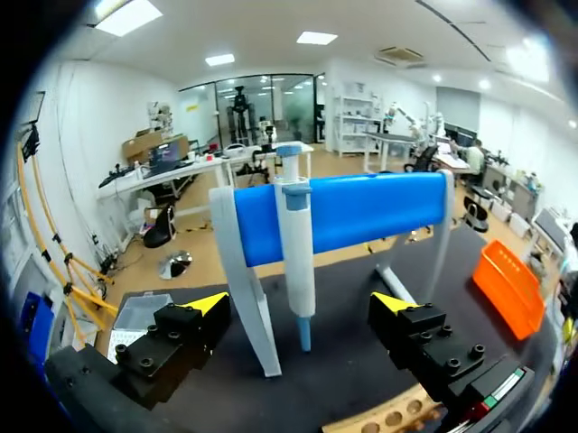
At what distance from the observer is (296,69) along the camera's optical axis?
162.09 inches

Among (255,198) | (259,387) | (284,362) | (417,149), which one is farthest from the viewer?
(417,149)

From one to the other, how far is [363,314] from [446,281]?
247 millimetres

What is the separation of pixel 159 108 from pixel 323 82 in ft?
13.586

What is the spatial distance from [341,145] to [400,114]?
201.5 cm

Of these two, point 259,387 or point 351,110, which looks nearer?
point 259,387

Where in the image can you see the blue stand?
(361, 209)

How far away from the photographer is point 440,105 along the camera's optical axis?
3741mm

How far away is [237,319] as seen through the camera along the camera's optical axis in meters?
0.324

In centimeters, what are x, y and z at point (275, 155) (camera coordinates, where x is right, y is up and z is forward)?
(-19.9, 58.8, 151.7)

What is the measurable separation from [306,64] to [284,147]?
581.1cm

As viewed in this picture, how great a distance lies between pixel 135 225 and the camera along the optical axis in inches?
68.71

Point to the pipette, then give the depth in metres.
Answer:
(294, 237), 0.139 metres

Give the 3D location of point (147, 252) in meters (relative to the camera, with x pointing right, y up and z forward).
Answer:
(-1.656, -0.287, 1.609)

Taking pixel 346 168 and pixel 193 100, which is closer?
pixel 346 168

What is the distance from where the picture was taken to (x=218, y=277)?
4.545 ft

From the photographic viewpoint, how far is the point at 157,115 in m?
2.713

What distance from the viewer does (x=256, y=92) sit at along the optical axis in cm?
435.8

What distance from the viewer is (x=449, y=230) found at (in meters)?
0.222
